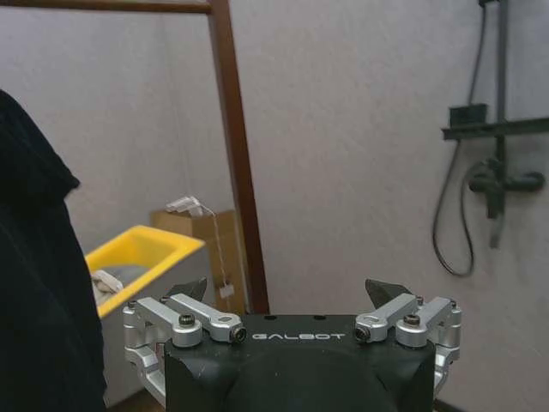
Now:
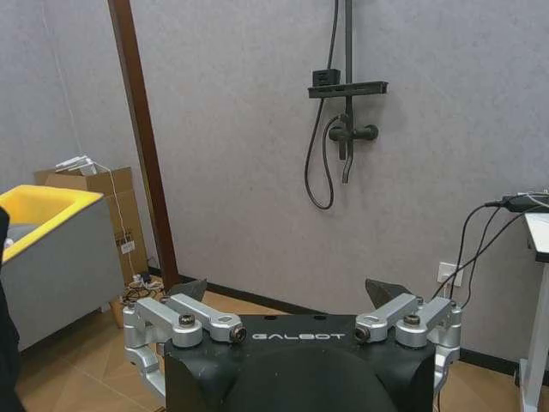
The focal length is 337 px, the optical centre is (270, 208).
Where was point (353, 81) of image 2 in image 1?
[508, 117]
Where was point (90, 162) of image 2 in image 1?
[197, 204]
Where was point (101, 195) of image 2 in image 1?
[202, 242]
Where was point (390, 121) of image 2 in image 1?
out of view
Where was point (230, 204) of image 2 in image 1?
[336, 257]
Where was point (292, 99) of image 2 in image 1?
[418, 140]
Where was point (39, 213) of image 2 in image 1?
[148, 255]
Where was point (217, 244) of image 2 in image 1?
[319, 299]
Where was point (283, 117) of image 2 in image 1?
[405, 161]
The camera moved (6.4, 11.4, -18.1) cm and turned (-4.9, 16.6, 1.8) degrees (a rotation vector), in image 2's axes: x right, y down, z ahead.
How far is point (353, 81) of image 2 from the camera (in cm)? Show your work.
Same point in image 1: (508, 117)
Lens distortion: small
With the camera's turn undone = (508, 117) rotated by (4.9, -16.6, -1.8) degrees = (385, 95)
Shift in x = 385 - 353 = 32 px
Pixels from centre = 385 - 270 = 115 px
Depth = (focal length * move right - pixels from centre * move ahead) / shift = (337 * 6.4 - 115 * (-18.1)) / 32 = (2156.8 - (-2081.5)) / 32 = 4238.3 / 32 = 132.4 cm
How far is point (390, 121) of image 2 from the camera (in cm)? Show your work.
Same point in image 1: out of view, so can't triangulate
Estimated depth ≈ 129.7 cm
